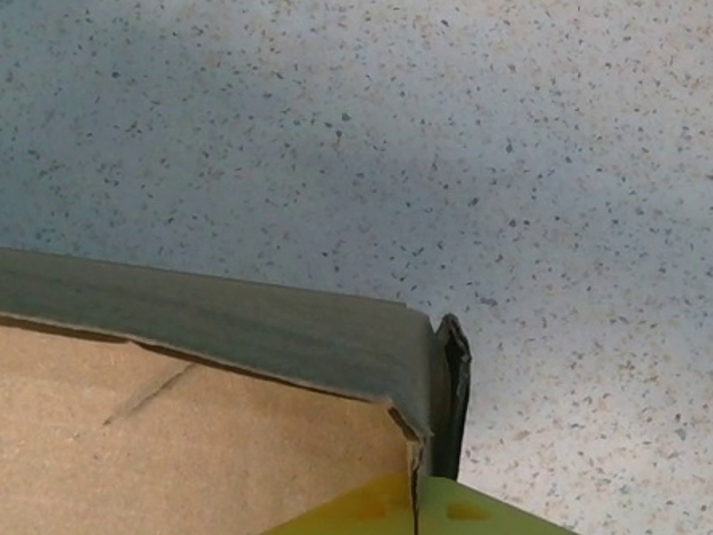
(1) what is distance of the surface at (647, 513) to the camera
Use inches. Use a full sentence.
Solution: In this image, the depth of the surface at (647, 513) is roughly 10 inches.
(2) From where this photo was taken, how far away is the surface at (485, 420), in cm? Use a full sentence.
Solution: The surface at (485, 420) has a depth from the camera of 27 centimetres.
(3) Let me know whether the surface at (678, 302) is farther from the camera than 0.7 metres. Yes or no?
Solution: No
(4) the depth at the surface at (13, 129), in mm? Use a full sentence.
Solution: In this image, the depth of the surface at (13, 129) is roughly 300 millimetres.
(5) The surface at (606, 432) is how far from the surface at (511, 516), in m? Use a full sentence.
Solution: Going straight from the surface at (511, 516) to the surface at (606, 432) covers 0.21 metres.
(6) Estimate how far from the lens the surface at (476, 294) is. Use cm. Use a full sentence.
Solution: The surface at (476, 294) is at a depth of 28 centimetres.
